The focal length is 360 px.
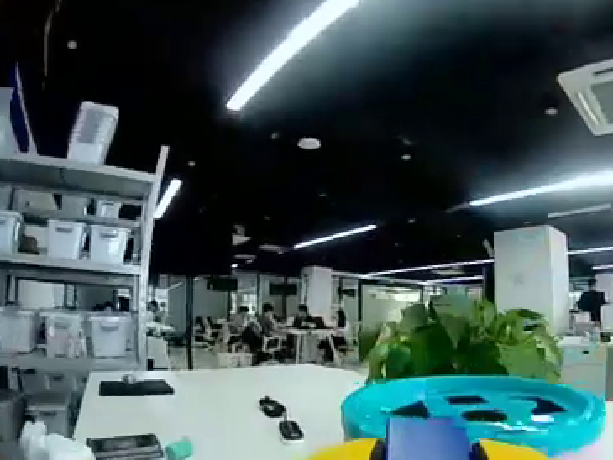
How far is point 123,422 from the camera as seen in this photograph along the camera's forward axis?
686 millimetres

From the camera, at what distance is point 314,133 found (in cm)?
335.3

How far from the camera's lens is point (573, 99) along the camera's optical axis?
1799 mm

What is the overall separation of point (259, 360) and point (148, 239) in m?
4.36

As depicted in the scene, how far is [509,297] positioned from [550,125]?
325.6 centimetres

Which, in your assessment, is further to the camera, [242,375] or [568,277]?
[568,277]

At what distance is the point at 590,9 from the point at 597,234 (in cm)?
441.2

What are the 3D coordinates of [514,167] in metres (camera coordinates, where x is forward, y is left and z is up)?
(3.260, -2.155, 0.749)

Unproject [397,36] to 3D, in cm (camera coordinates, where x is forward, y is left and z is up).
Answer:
(201.8, -48.8, 129.0)

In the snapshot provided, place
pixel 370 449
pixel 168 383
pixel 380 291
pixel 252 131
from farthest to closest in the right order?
pixel 380 291, pixel 252 131, pixel 168 383, pixel 370 449

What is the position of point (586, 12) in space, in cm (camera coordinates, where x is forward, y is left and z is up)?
(129.2, -144.6, 140.2)

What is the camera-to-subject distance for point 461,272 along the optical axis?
5156mm

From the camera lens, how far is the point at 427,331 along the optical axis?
49.6 cm

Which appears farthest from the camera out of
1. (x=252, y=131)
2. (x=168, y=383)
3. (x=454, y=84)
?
(x=252, y=131)

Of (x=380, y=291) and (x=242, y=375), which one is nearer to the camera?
(x=242, y=375)

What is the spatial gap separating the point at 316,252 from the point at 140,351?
421.3 cm

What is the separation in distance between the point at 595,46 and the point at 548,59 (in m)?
0.36

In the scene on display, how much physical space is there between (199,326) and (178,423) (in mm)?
5873

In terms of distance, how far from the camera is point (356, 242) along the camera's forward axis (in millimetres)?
5595

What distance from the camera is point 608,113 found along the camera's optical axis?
176.6cm

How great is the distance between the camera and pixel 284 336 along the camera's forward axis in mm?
5990

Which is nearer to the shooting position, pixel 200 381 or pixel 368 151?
pixel 200 381

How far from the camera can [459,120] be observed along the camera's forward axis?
2.75 meters
